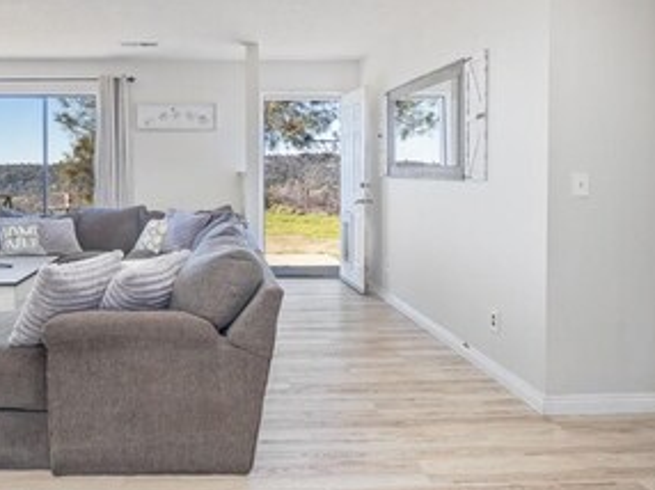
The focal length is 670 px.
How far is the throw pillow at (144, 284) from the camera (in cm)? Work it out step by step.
Edge pixels: (100, 308), (189, 252)
Real size ≈ 44.2 cm
Size in pixels = √((189 - 100)² + (308 - 252)²) = 105 px
Depth = focal length · real size / size in pixels = 670 · 44.2 / 105 = 282.0 cm
